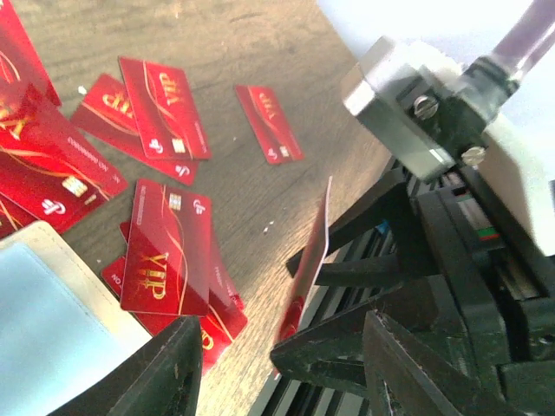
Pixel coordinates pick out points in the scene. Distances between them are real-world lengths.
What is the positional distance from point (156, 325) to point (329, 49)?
44.6cm

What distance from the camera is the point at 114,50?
0.820 feet

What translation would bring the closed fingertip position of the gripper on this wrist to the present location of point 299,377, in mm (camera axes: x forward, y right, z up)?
(45, 7, -35)

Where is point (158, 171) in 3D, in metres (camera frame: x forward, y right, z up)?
(0.235, -0.085, 0.028)

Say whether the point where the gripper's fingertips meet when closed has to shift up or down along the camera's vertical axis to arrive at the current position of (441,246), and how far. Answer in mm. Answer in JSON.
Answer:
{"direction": "up", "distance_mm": 23}

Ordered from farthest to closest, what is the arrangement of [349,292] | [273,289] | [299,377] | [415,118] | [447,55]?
[447,55] → [349,292] → [273,289] → [299,377] → [415,118]

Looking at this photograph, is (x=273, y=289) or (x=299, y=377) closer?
(x=299, y=377)

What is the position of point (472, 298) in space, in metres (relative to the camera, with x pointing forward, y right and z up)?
(0.095, 0.054, -0.025)

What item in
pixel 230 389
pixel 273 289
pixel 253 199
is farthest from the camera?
pixel 253 199

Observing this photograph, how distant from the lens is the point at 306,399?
0.244 metres

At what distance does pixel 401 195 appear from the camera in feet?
0.518

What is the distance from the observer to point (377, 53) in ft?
0.338

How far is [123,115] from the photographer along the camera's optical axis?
23.4 cm

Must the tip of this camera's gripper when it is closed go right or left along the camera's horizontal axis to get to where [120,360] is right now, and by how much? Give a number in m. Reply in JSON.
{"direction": "left", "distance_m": 0.083}

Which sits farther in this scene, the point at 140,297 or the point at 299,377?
the point at 140,297

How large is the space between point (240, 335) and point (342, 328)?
0.124m

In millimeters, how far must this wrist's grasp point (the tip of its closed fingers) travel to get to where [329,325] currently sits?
36

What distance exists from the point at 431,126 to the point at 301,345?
0.298 feet

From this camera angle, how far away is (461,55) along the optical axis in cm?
52.0

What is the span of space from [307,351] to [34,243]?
0.143 metres

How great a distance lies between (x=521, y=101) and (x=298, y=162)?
40.9cm

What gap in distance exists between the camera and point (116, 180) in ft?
0.696

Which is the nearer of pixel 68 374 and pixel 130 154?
pixel 68 374

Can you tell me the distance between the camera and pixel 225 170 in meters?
0.275

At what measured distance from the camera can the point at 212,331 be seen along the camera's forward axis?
213 millimetres

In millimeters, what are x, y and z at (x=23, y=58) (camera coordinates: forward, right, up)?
(205, -157, 93)

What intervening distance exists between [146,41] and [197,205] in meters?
0.147
